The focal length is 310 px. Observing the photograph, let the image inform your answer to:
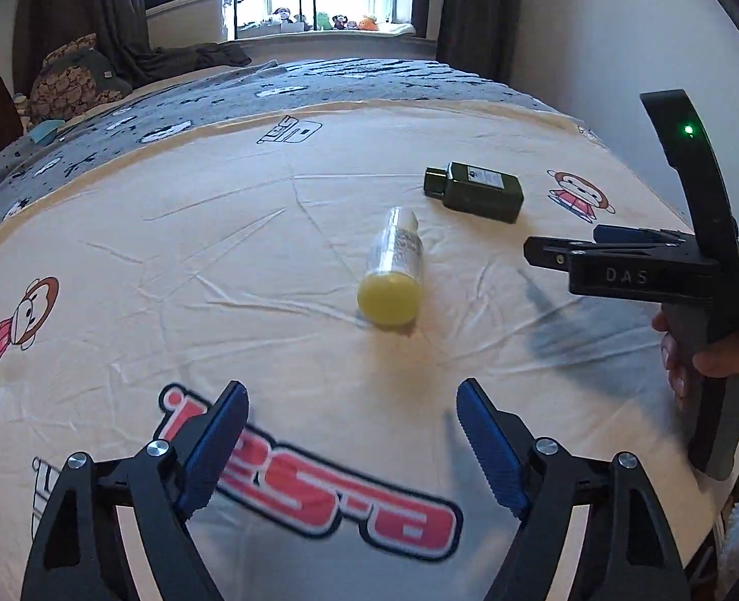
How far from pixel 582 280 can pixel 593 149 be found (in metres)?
0.496

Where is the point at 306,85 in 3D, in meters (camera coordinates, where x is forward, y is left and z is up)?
(0.496, 0.117, 0.418)

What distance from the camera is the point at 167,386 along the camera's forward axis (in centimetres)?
12.7

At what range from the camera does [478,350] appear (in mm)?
152

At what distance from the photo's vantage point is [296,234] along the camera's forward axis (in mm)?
203

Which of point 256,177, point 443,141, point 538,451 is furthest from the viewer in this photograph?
point 443,141

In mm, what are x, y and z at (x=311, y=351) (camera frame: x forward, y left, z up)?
(147, 28, -24)

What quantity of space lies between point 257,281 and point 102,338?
110 millimetres

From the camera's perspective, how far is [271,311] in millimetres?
161

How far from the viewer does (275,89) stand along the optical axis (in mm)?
483

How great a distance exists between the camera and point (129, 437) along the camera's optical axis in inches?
4.17

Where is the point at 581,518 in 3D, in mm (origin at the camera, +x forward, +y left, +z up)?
(92, -99, -99)

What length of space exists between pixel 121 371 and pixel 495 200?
10.88 inches

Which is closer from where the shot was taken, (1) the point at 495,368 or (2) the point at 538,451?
(2) the point at 538,451

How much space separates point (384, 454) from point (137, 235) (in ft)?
0.805

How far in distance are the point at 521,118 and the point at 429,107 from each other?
0.602 ft

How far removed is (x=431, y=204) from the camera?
23.7 centimetres

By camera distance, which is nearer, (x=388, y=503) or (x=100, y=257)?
(x=388, y=503)

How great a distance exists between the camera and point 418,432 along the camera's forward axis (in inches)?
4.90

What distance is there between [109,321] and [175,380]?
0.078m

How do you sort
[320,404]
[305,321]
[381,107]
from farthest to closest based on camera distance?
[381,107]
[305,321]
[320,404]

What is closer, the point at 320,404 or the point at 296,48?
the point at 320,404

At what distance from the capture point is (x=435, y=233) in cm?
21.2
